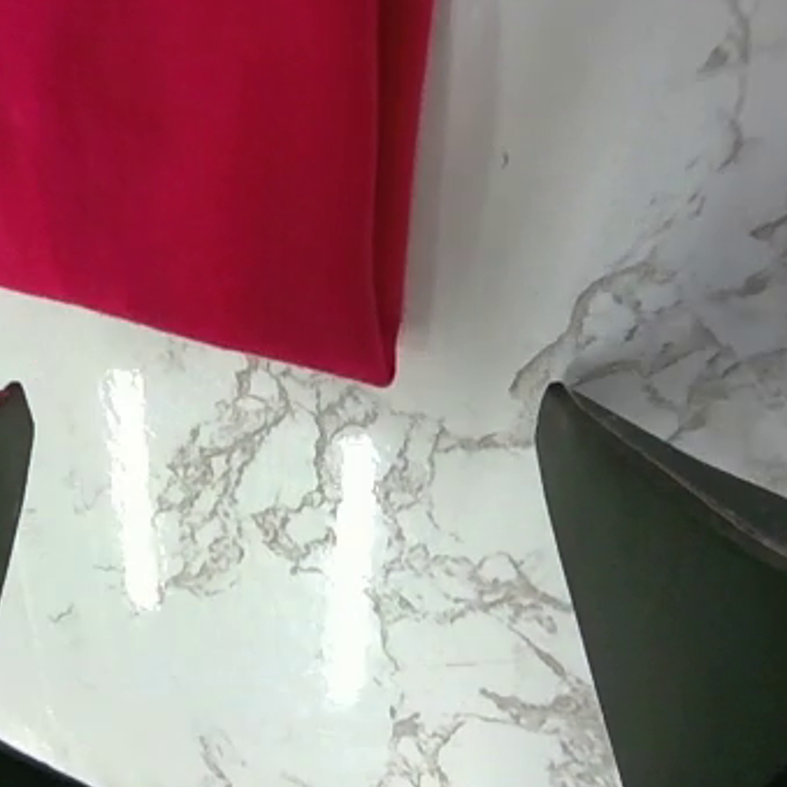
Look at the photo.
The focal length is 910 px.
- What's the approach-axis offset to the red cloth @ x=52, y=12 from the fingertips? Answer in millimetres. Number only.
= 44
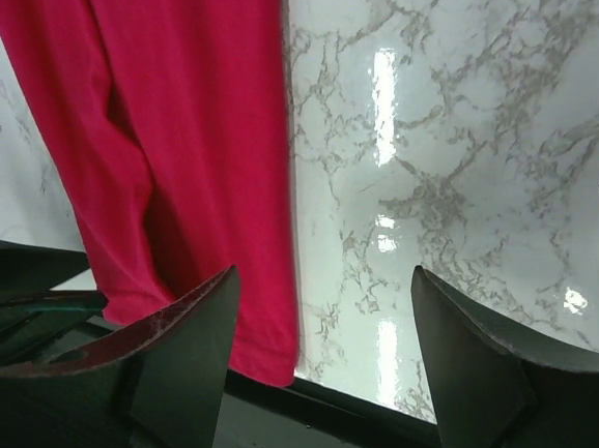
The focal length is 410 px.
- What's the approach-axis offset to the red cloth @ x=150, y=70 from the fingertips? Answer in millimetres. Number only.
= 101
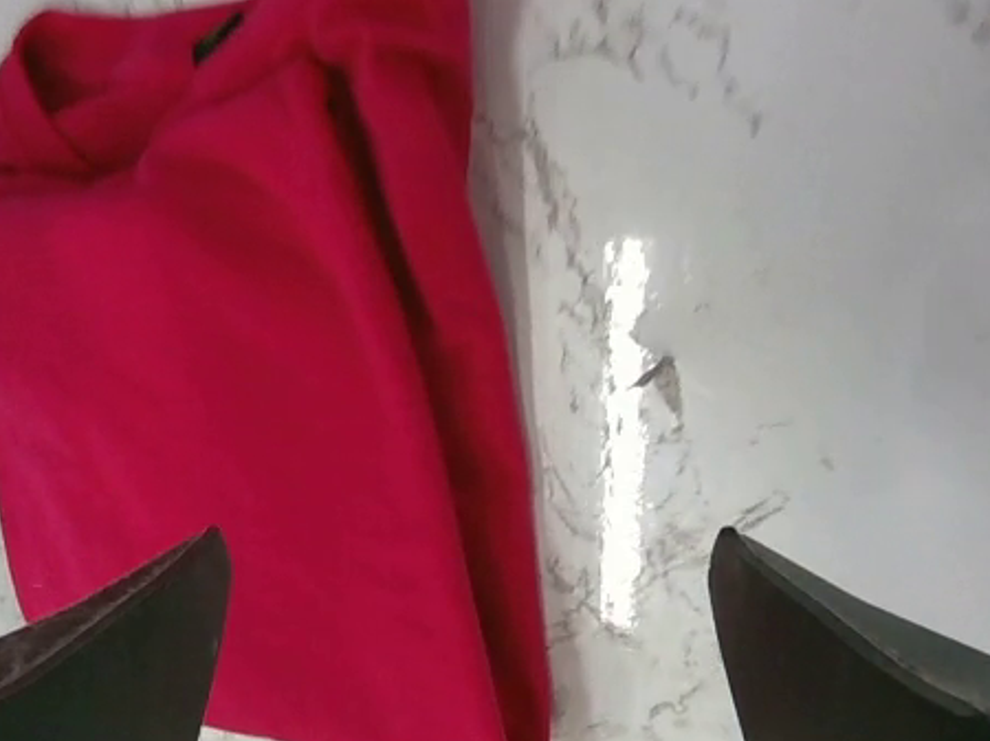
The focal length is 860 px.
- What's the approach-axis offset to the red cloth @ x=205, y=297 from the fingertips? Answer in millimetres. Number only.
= 104
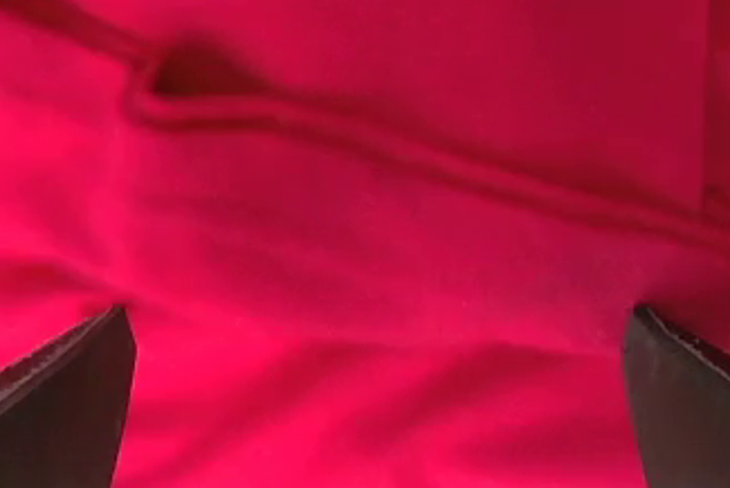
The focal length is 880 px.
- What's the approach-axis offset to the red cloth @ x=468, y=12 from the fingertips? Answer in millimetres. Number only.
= 37
